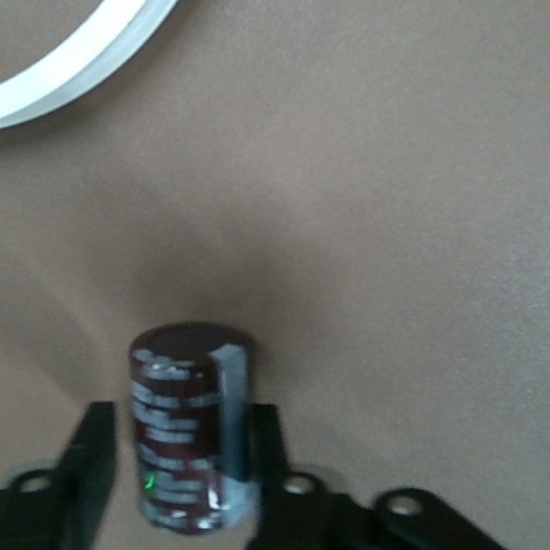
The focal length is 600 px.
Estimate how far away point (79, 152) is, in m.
0.161
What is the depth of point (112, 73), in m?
0.154
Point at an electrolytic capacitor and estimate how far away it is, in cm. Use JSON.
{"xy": [187, 428], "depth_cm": 14.4}
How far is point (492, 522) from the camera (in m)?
0.166
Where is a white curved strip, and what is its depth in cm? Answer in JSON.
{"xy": [25, 90], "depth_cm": 13.6}
